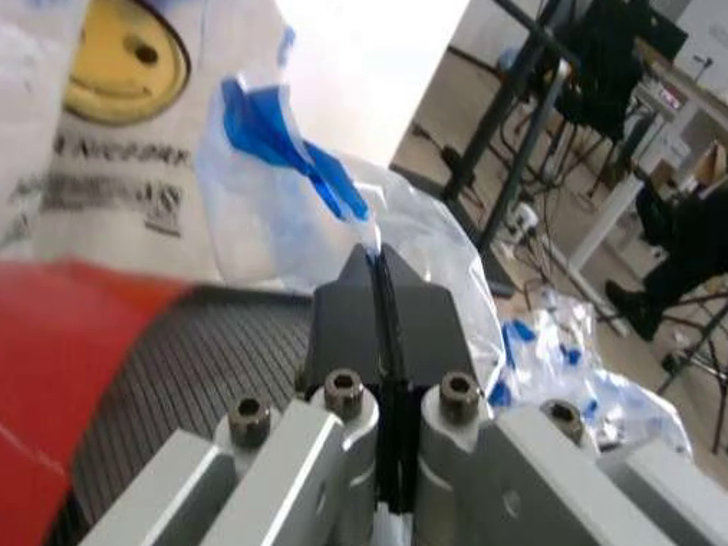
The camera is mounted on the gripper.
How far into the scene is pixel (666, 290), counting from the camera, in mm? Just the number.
2370
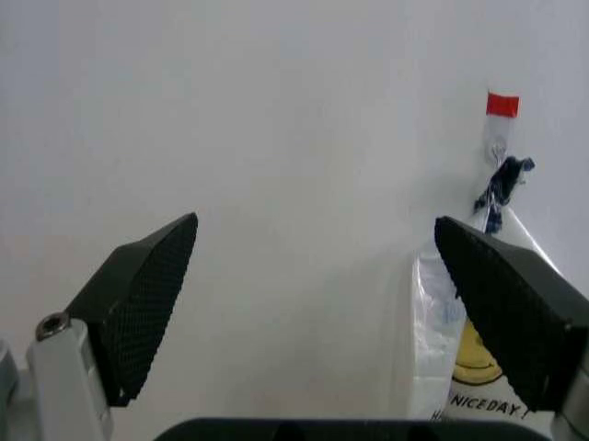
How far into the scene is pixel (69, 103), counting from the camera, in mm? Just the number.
422
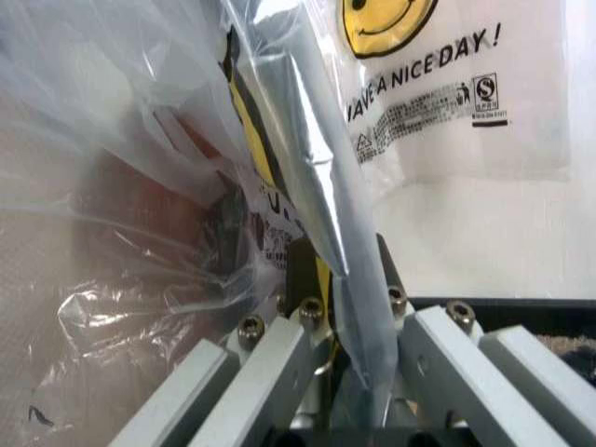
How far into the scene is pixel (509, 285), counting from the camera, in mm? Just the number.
426
